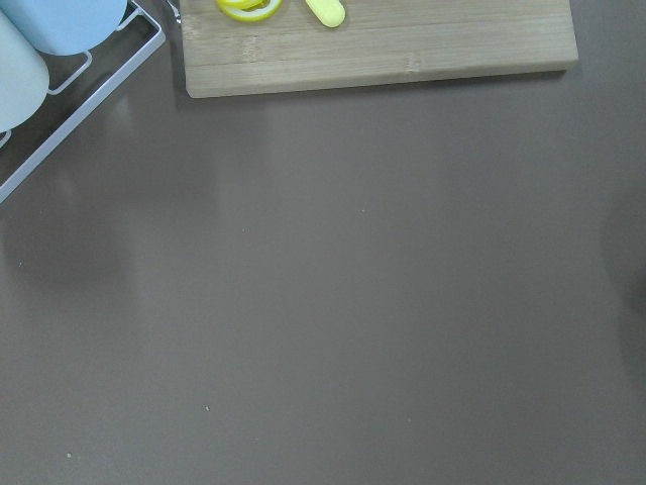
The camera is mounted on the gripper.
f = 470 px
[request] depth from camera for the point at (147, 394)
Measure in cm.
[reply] 36.6 centimeters.
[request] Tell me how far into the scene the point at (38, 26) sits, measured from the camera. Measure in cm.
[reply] 28.1 centimeters.
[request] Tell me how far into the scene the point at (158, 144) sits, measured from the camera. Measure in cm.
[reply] 38.3 centimeters.
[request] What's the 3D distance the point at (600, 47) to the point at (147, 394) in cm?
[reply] 48.3 centimeters.
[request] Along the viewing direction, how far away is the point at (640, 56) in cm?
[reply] 41.6 centimeters.
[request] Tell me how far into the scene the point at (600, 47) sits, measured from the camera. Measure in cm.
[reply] 41.4 centimeters.
